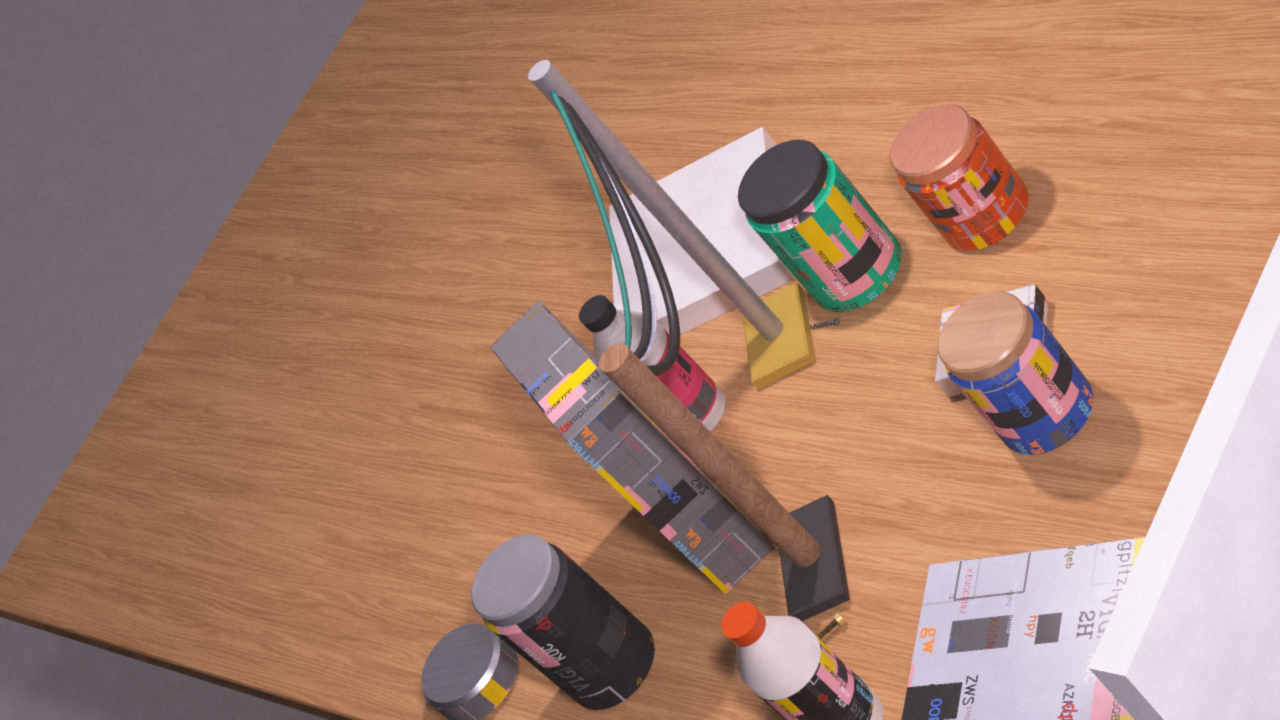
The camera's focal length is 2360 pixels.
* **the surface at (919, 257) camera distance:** 2.1 metres
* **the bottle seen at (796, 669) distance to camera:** 1.7 metres
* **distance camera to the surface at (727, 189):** 2.2 metres
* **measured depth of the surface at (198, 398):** 2.6 metres
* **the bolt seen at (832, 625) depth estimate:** 1.9 metres
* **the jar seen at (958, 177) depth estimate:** 2.0 metres
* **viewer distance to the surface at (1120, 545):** 1.7 metres
